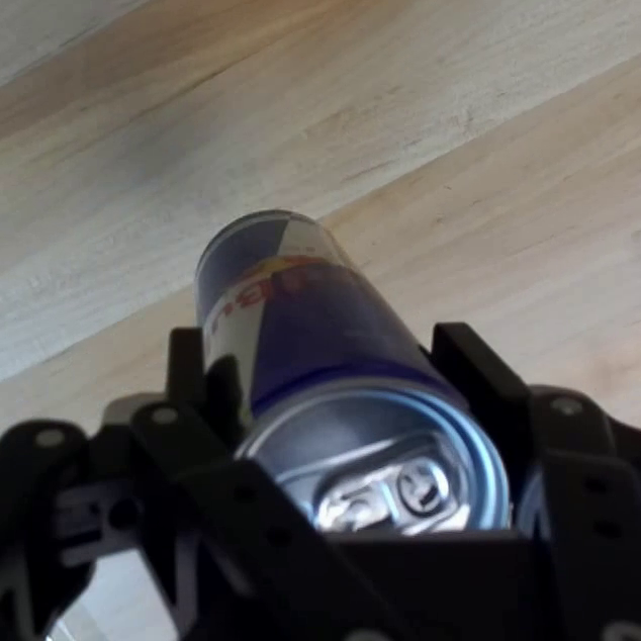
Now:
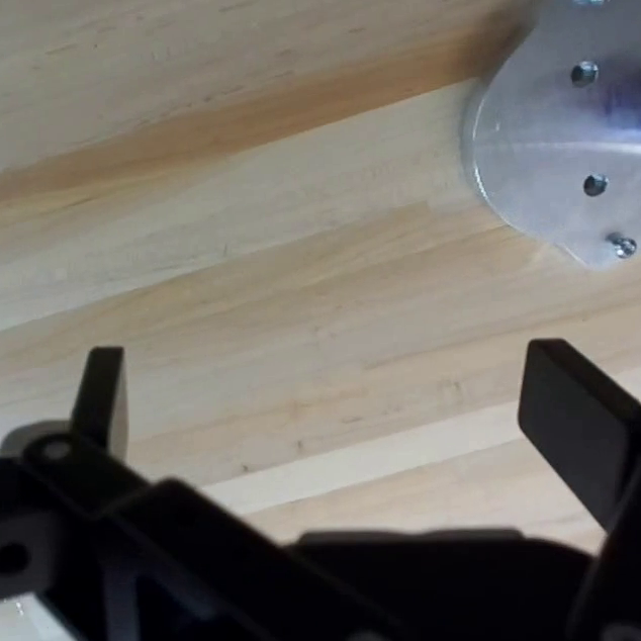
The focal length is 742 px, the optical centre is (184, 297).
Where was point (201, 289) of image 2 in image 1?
[432, 200]
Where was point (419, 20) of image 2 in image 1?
out of view
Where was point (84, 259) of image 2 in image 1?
[223, 182]
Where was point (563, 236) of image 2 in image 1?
out of view
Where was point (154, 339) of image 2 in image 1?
hidden
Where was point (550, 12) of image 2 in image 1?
out of view
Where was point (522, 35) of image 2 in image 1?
out of view
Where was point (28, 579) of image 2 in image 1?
on the gripper
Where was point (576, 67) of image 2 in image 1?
out of view
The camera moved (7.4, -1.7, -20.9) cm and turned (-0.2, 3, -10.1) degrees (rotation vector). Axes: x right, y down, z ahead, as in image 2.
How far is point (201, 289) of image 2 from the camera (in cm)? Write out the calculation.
Match in image 1: (432, 200)
Lens distortion: small
With the camera's turn undone = (432, 200) rotated by (0.2, -3, 10.1) degrees = (403, 240)
Disparity in x = 403 − 201 = 202 px
Pixels from centre = 403 − 184 = 219 px
Depth = (focal length × move right − pixels from centre × move ahead) / disparity = (742 × 7.4 − 219 × (-20.9)) / 202 = (5490.8 − (-4577.1)) / 202 = 10067.9 / 202 = 49.8 cm
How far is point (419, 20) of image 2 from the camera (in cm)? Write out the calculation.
Match in image 1: out of view, so can't triangulate
Depth ≈ 43.9 cm
